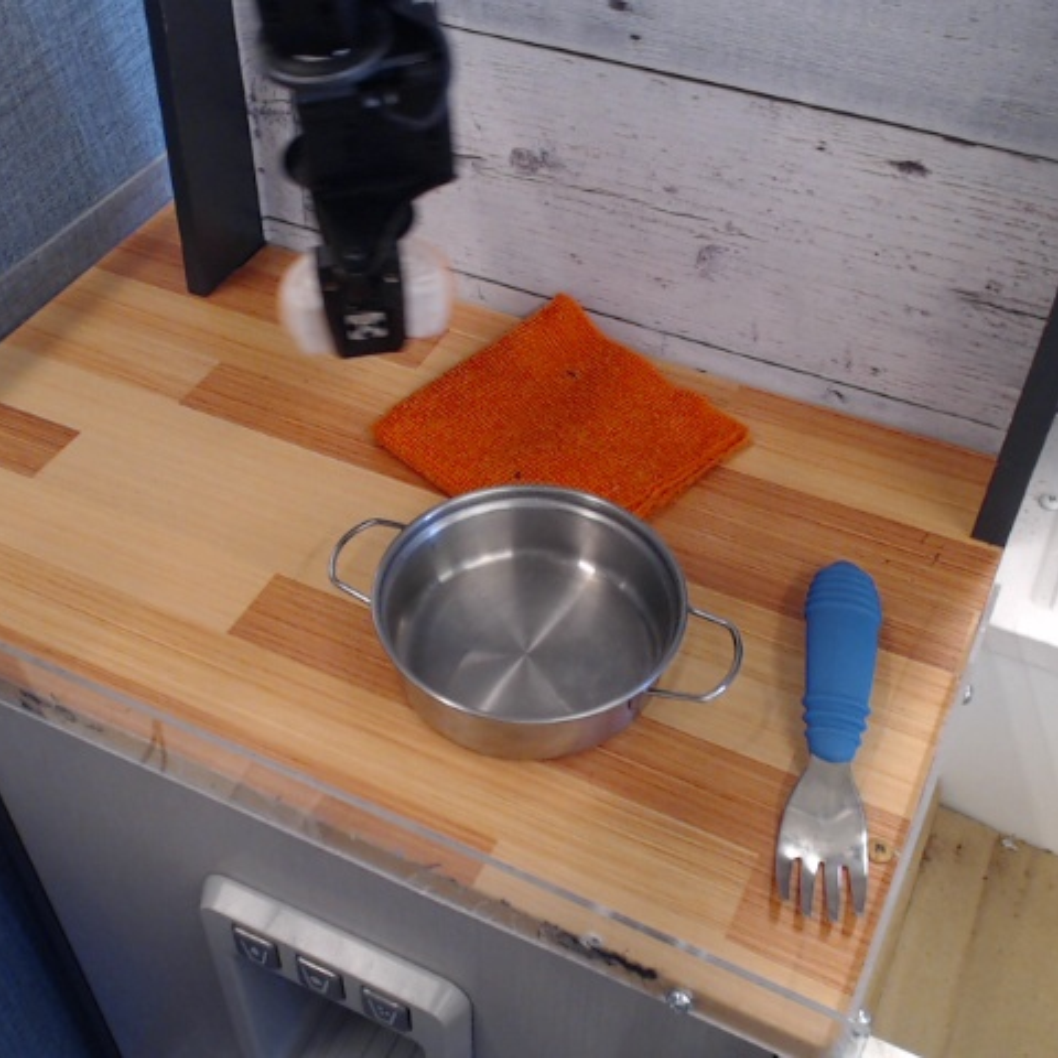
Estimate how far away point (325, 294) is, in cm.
43.2
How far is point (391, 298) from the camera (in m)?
0.437
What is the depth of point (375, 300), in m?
0.418
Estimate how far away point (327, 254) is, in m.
0.427
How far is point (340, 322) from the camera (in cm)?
44.2
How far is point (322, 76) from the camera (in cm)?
38.4
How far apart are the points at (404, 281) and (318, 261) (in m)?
0.028
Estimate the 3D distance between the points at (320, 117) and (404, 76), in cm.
2.8
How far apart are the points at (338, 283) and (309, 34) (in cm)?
7.7
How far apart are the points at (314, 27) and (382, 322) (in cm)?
8.9
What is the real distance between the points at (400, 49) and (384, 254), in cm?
6.3
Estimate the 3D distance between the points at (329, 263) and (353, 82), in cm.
5.9
